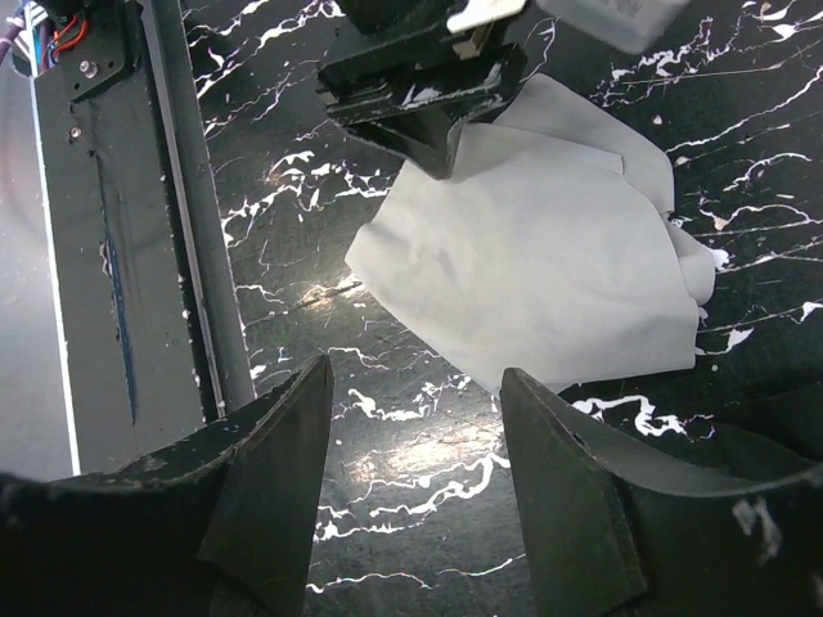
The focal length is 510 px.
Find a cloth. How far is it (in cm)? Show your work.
Location: (535, 262)
Edges: (468, 374), (642, 138)
Span in pixels = sqrt((642 - 468)**2 + (374 - 138)**2) = 293 px
Physical span ~ 16.1 cm
Depth = focal length * physical span / span in pixels = 510 * 16.1 / 293 = 28.0 cm
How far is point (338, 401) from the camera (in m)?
0.316
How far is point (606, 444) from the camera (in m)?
0.087
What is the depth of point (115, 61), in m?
0.415
